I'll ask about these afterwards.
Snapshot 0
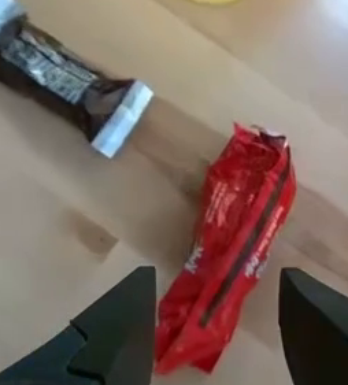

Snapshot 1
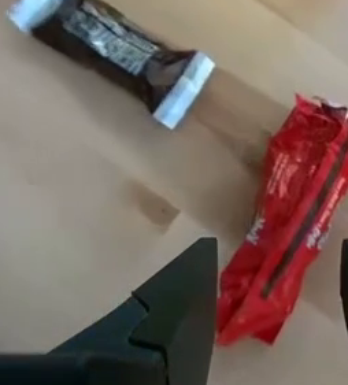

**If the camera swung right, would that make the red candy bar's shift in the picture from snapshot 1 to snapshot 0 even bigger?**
yes

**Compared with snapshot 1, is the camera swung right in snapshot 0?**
yes

